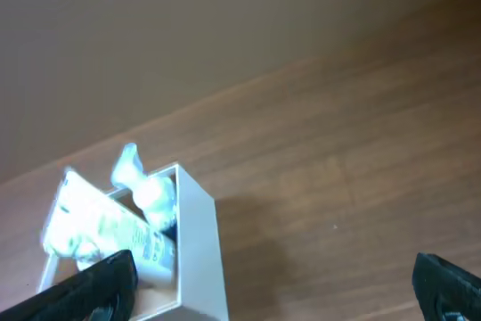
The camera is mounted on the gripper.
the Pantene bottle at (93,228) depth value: 10 inches
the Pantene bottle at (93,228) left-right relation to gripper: left
